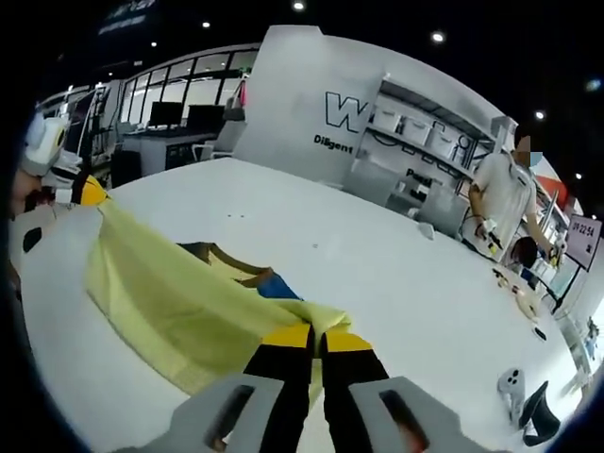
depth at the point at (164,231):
1.1 feet.
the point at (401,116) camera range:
5.4 feet.
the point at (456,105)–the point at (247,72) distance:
11.3 feet.
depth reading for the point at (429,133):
5.3 feet.
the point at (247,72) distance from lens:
8.3 feet.
